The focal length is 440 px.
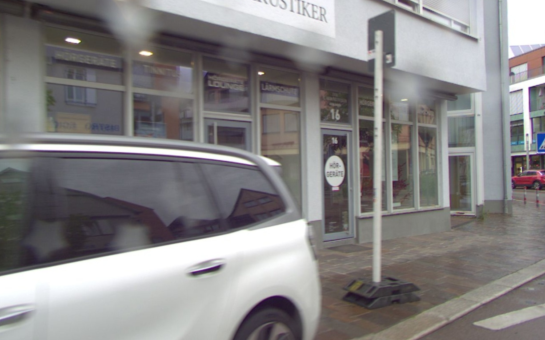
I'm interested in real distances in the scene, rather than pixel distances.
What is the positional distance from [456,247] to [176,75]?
6.30 metres

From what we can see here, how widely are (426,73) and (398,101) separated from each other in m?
3.17

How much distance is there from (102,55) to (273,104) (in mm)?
3106

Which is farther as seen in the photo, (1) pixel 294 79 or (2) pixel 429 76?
(2) pixel 429 76

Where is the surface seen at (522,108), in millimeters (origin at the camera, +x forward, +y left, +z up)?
(45085, -24109, 5741)

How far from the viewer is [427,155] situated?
12.1 metres

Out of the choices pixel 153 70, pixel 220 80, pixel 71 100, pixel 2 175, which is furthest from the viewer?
pixel 71 100

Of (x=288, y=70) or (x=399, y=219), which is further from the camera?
(x=399, y=219)

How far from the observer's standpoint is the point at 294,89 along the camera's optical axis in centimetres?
815

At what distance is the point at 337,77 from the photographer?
29.5ft

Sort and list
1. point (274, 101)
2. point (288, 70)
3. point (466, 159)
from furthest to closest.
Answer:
1. point (466, 159)
2. point (288, 70)
3. point (274, 101)

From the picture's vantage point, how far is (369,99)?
31.9 ft

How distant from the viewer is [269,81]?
7.73 m

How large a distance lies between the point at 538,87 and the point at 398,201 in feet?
134

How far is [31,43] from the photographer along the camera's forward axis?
503 centimetres

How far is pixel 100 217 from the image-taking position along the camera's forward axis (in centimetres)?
351

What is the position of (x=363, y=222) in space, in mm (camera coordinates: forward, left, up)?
(9341, -1862, -1038)

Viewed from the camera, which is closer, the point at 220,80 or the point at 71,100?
the point at 220,80

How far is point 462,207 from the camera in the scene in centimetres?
1571

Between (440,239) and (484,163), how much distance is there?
25.8 feet

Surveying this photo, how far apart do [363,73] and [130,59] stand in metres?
4.95

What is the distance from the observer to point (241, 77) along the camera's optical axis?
28.4 ft

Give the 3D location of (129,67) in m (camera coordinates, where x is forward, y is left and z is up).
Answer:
(5.84, 1.94, 1.34)
